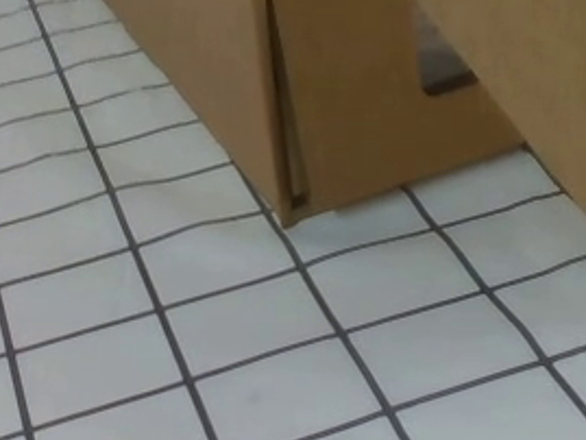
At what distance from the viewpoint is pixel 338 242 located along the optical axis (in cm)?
44.5

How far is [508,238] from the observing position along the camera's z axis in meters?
0.44

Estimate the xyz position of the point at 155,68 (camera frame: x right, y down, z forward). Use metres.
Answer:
(-0.060, -0.066, 0.577)

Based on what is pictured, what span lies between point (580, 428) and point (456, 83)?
142 mm

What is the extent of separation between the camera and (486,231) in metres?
0.44

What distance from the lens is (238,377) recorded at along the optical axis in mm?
392

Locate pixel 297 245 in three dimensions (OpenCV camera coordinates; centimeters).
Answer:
(0.1, 0.9, 44.9)

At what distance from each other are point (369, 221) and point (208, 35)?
0.09 metres

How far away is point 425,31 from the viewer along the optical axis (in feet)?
1.44

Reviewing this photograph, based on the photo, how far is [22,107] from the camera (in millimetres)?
560

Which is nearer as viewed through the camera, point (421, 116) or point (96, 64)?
point (421, 116)

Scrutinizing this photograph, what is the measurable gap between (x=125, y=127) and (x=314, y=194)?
11.9 centimetres

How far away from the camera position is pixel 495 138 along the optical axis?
1.542 ft

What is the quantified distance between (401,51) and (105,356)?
13.8cm

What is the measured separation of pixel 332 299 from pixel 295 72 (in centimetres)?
7.3

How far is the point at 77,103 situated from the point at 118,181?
0.241 feet

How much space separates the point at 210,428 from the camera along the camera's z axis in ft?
1.23

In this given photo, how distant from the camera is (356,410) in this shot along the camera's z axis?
0.37 meters

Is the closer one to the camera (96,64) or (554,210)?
(554,210)

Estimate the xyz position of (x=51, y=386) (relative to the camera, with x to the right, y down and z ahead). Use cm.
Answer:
(-7.3, 5.0, 39.9)
